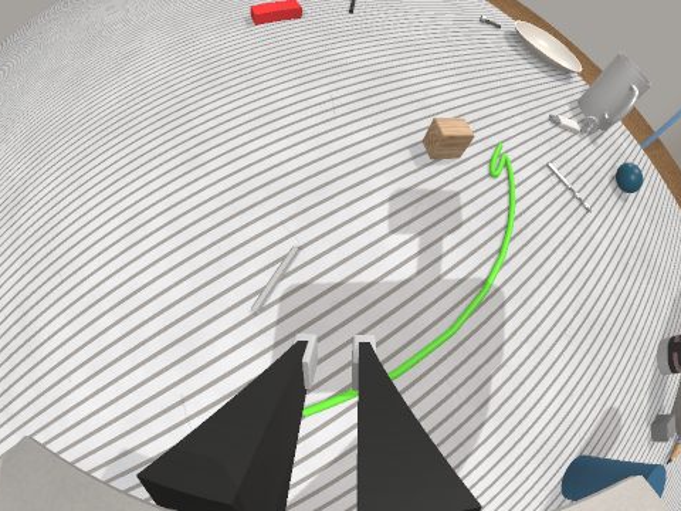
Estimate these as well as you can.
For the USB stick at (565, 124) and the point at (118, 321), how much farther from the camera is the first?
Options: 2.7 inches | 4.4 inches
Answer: 4.4 inches
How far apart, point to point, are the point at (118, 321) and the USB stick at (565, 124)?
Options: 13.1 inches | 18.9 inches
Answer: 18.9 inches
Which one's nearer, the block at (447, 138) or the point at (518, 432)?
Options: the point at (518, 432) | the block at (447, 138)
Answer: the point at (518, 432)
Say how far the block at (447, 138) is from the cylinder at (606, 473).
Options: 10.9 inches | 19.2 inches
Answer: 10.9 inches
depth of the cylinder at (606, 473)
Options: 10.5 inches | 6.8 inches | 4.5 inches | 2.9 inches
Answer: 4.5 inches
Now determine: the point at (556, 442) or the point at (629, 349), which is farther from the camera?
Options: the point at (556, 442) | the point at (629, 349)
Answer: the point at (629, 349)
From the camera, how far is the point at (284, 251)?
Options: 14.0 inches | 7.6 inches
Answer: 7.6 inches
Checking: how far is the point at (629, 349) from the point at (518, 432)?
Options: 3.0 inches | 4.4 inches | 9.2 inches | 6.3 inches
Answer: 6.3 inches
